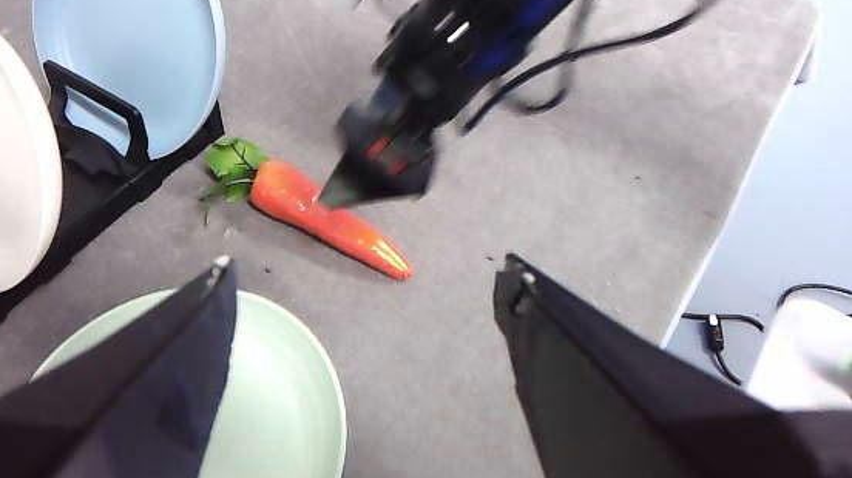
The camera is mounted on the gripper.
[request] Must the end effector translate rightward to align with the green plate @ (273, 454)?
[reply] no
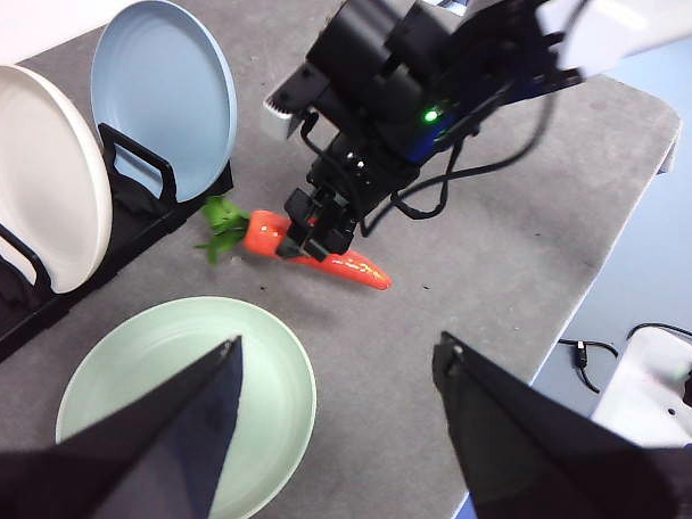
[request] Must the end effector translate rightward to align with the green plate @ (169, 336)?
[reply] no
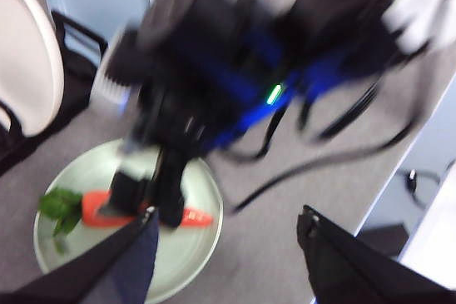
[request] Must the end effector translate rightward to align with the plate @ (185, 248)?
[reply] no
